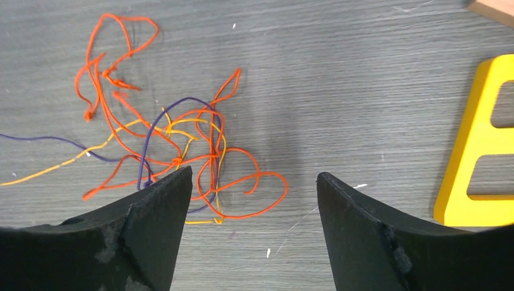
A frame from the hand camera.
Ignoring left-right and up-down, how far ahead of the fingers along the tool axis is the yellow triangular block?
6 millimeters
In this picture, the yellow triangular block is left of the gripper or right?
right
